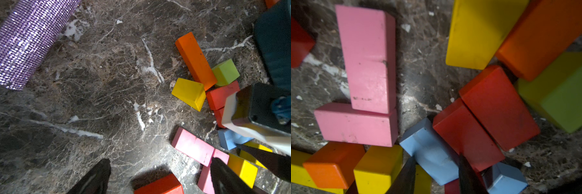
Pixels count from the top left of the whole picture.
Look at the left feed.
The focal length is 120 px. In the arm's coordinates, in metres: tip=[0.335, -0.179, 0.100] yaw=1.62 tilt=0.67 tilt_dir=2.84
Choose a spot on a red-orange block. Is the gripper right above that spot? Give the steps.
Red-orange block: pixel (159, 192)
Spot straight below the gripper: (143, 141)
Gap right in the picture ≈ 0.016 m
Gap up in the picture ≈ -0.052 m
Picture right, in the arm's axes = (cos(yaw), sin(yaw)) = (cos(1.62), sin(1.62)) = (-0.049, 0.999)
Picture up, in the arm's axes = (-sin(yaw), cos(yaw)) = (-0.999, -0.049)
Move = gap right × picture right + gap up × picture up = 0.016 × (-0.049, 0.999) + (-0.052) × (-0.999, -0.049) = (0.051, 0.019) m
Goal = tip + move = (0.335, -0.179) + (0.051, 0.019) = (0.386, -0.160) m
Distance to move = √(0.051² + 0.019²) = 0.054 m
Lined up (within 0.02 m)? 0.054 ≥ 0.02, so no
